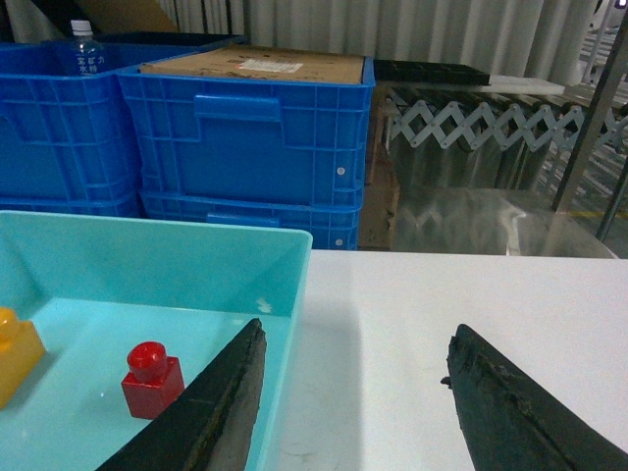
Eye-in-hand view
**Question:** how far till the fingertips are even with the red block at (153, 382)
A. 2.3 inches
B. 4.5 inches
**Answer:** B. 4.5 inches

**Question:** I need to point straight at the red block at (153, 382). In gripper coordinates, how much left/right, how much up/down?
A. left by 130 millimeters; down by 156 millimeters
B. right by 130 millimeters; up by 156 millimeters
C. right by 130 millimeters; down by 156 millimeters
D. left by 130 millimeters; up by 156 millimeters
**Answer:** A. left by 130 millimeters; down by 156 millimeters

